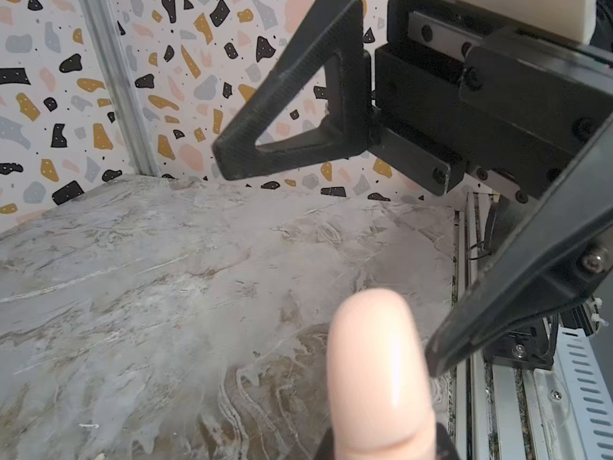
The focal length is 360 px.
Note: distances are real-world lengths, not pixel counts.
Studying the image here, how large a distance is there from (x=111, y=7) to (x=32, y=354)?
63.8cm

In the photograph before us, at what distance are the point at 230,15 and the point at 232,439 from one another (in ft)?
2.240

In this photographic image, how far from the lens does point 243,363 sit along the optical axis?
1.295 feet

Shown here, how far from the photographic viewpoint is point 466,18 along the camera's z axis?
0.131 m

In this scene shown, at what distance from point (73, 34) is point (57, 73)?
79 millimetres

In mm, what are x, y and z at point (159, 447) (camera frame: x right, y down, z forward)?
(-117, 170, 330)

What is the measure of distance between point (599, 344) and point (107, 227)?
28.87 inches

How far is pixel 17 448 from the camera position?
351 mm

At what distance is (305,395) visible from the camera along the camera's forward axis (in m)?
0.351

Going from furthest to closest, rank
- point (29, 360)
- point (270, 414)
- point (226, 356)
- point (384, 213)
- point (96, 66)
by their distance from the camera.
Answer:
point (96, 66), point (384, 213), point (29, 360), point (226, 356), point (270, 414)

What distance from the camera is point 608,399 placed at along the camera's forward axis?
29.0 cm

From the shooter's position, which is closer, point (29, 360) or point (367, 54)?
point (367, 54)

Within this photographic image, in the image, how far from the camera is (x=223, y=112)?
2.730 feet

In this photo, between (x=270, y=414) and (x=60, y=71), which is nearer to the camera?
(x=270, y=414)

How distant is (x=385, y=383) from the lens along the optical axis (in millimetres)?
66

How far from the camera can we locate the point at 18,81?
2.354ft

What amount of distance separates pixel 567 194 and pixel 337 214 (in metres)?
0.576

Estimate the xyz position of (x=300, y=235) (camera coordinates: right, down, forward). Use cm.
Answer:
(-0.5, 1.1, 60.6)

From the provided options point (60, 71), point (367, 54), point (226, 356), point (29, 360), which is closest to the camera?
point (367, 54)

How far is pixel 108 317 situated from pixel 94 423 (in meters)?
0.143

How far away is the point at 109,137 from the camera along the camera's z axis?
34.45 inches

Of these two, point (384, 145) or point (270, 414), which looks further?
point (270, 414)

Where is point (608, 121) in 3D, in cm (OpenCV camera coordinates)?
(7.9, -2.7, 8.2)
